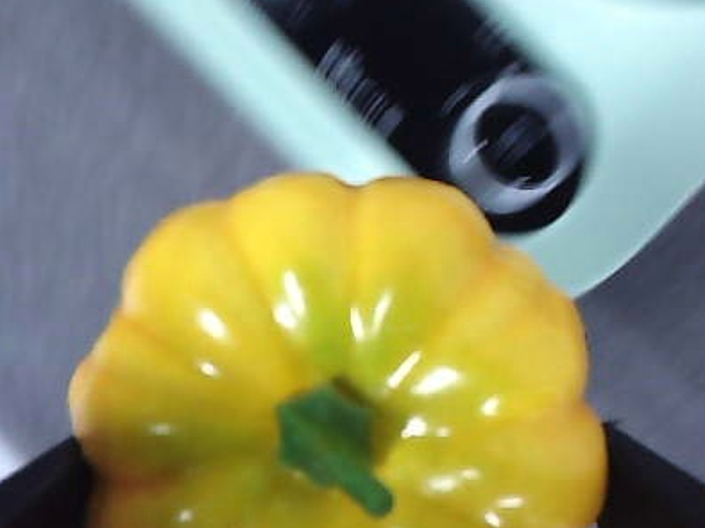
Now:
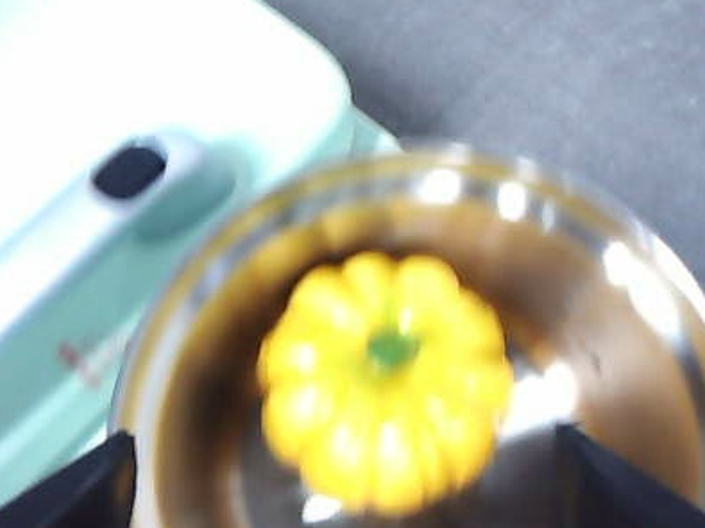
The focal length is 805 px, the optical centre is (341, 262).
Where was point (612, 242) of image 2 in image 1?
out of view
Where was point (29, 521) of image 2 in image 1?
on the gripper
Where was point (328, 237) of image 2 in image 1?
out of view
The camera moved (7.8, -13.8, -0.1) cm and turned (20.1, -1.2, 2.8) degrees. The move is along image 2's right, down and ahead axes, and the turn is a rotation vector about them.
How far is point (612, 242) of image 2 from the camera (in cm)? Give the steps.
Match in image 1: out of view, so can't triangulate
Depth by eye ≈ 20.2 cm
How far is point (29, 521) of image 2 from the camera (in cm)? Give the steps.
Match in image 1: it moves with the camera, so can't triangulate
Depth by eye ≈ 9.3 cm
